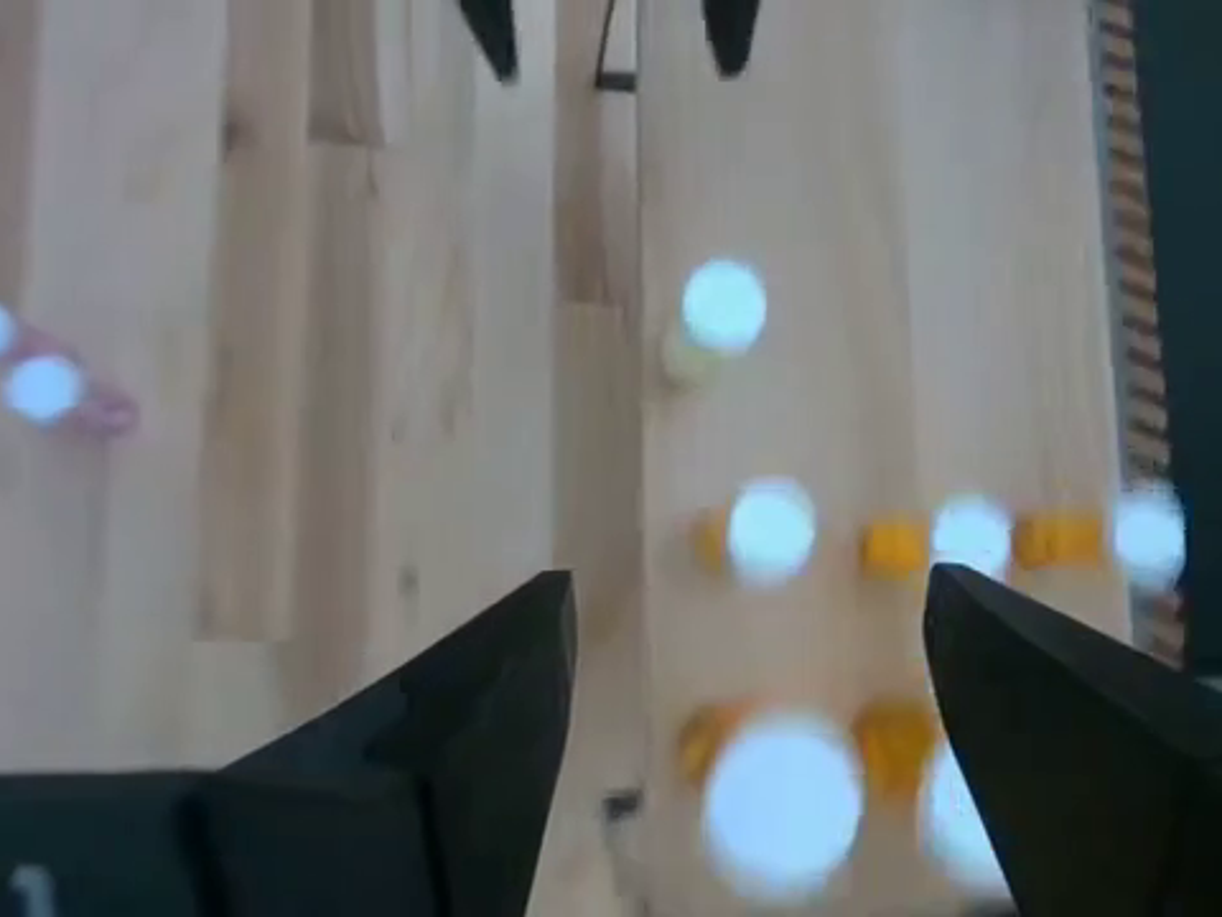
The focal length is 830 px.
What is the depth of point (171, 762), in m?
0.393
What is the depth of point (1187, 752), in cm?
6.1
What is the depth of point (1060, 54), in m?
0.354
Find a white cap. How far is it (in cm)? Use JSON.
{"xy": [785, 778], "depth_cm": 23.2}
